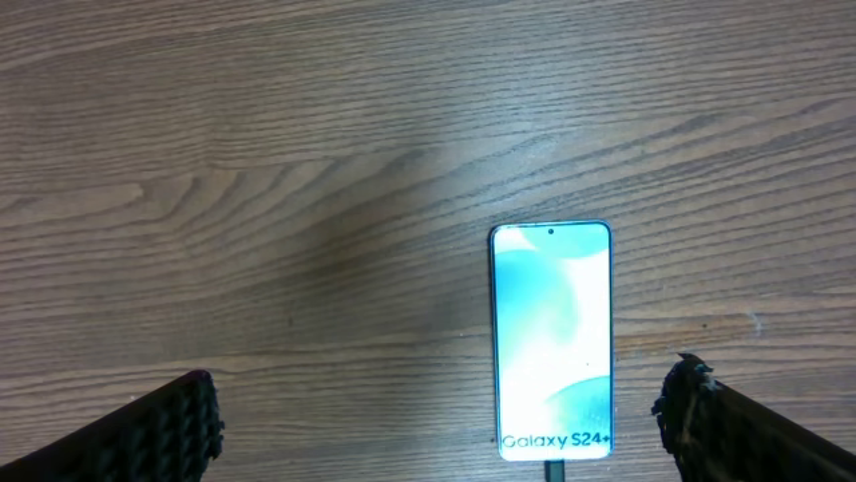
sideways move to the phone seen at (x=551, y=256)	right: 7.7cm
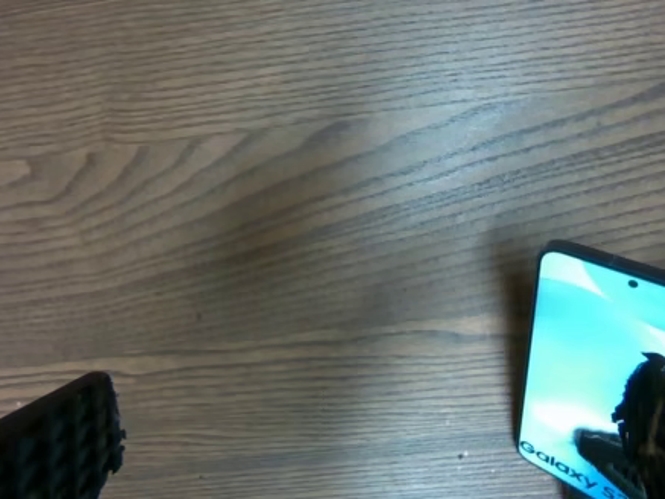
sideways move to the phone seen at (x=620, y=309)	right: 10.9cm
